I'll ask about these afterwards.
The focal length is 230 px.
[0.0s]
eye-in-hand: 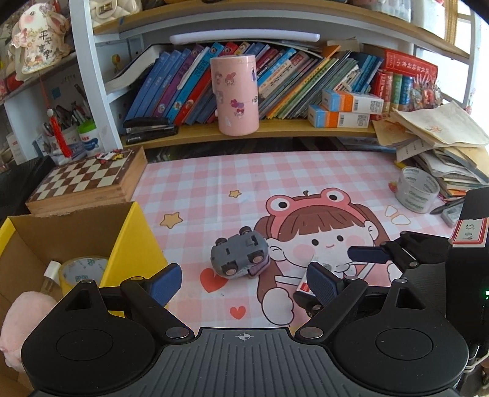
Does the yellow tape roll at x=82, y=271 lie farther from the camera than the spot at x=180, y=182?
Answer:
Nope
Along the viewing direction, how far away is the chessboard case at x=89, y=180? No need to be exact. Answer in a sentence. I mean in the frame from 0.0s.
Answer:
The camera is 35 centimeters from the chessboard case at x=89, y=180.
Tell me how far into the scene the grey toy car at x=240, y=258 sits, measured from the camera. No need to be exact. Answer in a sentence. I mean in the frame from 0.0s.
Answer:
Its depth is about 23 centimeters.
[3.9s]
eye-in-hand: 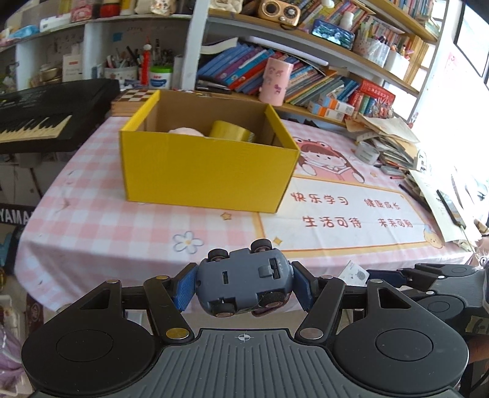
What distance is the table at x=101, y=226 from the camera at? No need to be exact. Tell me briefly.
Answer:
Maybe 27 centimeters.
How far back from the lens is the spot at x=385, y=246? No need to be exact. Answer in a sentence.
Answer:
Its depth is about 38 centimeters.
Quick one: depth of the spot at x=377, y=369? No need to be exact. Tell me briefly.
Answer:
About 4 centimeters from the camera.
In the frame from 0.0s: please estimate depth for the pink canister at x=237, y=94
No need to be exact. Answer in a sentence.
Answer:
It's 38 centimeters away.
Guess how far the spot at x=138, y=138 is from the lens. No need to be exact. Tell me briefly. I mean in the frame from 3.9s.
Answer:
About 25 centimeters.
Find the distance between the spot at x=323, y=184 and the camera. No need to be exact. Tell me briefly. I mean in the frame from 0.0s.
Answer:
Looks like 38 centimeters.
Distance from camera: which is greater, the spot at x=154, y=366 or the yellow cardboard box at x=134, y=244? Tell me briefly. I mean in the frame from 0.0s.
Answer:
Probably the yellow cardboard box at x=134, y=244.
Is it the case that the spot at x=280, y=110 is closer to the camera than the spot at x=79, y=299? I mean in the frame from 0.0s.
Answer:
Nope
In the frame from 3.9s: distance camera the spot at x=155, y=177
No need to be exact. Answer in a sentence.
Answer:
It's roughly 29 centimeters from the lens.
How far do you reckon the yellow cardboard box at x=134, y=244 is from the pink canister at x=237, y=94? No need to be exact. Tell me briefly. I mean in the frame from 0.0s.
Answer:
About 33 centimeters, straight-line.
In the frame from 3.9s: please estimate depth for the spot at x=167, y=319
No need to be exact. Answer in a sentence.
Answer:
I'd say 7 centimeters.
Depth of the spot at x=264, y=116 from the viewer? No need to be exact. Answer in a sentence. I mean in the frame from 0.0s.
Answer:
That's 50 centimeters.
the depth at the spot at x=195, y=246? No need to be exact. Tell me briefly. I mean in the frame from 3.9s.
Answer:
Maybe 29 centimeters.
